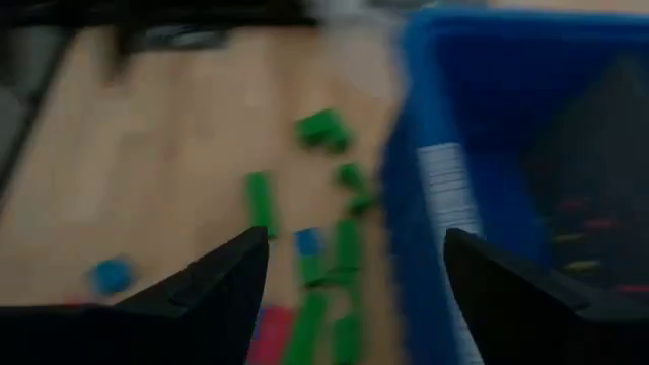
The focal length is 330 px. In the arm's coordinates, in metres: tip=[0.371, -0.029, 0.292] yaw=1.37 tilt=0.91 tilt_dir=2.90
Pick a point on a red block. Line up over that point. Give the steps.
Red block: at (274, 350)
Where the gripper would land: (320, 340)
Offset right in the image ≈ -0.048 m
Offset up in the image ≈ -0.011 m
Image right, in the arm's axes = (cos(yaw), sin(yaw)) = (cos(1.37), sin(1.37)) = (0.199, 0.980)
Image up, in the arm's axes = (-sin(yaw), cos(yaw)) = (-0.980, 0.199)
Move = offset right × image right + offset up × image up = -0.048 × (0.199, 0.980) + (-0.011) × (-0.980, 0.199) = (0.001, -0.049) m
Target = tip + move = (0.371, -0.029) + (0.001, -0.049) = (0.372, -0.078) m
Distance to move = √(0.001² + (-0.049)²) = 0.049 m
Lined up before the move (within 0.02 m)? 0.049 ≥ 0.02, so no
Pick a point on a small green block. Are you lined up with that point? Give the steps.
Small green block: at (348, 331)
Where the gripper would land: (320, 340)
Offset right in the image ≈ 0.029 m
Offset up in the image ≈ 0.008 m
Image right, in the arm's axes = (cos(yaw), sin(yaw)) = (cos(1.37), sin(1.37)) = (0.199, 0.980)
Image up, in the arm's axes = (-sin(yaw), cos(yaw)) = (-0.980, 0.199)
Move = offset right × image right + offset up × image up = 0.029 × (0.199, 0.980) + 0.008 × (-0.980, 0.199) = (-0.002, 0.030) m
Target = tip + move = (0.371, -0.029) + (-0.002, 0.030) = (0.369, 0.001) m
Distance to move = √((-0.002)² + 0.030²) = 0.030 m
Lined up (within 0.02 m)? 0.030 ≥ 0.02, so no
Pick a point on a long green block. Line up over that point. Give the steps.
Long green block: at (260, 194)
Where the gripper would land: (320, 340)
Offset right in the image ≈ -0.081 m
Offset up in the image ≈ 0.167 m
Image right, in the arm's axes = (cos(yaw), sin(yaw)) = (cos(1.37), sin(1.37)) = (0.199, 0.980)
Image up, in the arm's axes = (-sin(yaw), cos(yaw)) = (-0.980, 0.199)
Move = offset right × image right + offset up × image up = -0.081 × (0.199, 0.980) + 0.167 × (-0.980, 0.199) = (-0.180, -0.046) m
Target = tip + move = (0.371, -0.029) + (-0.180, -0.046) = (0.191, -0.075) m
Distance to move = √((-0.180)² + (-0.046)²) = 0.186 m
Lined up before the move (within 0.02 m)? 0.186 ≥ 0.02, so no
